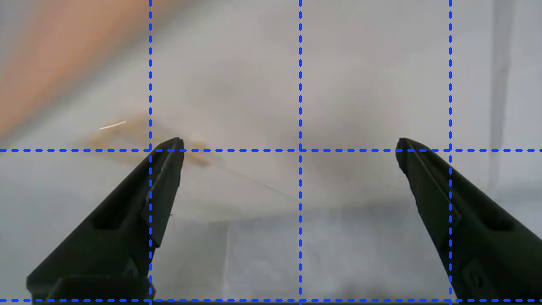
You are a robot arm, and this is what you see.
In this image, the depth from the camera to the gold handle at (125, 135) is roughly 36.8 cm.
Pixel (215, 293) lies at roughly 96.8 cm from the camera.
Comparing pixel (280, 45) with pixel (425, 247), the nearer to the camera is pixel (280, 45).
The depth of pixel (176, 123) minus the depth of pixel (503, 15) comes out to 14.0 cm.
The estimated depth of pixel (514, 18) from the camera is 19.9 cm.
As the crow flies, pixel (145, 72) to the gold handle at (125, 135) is 14.6 cm.
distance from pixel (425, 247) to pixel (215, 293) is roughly 68.7 cm
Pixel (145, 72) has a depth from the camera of 25.5 cm.
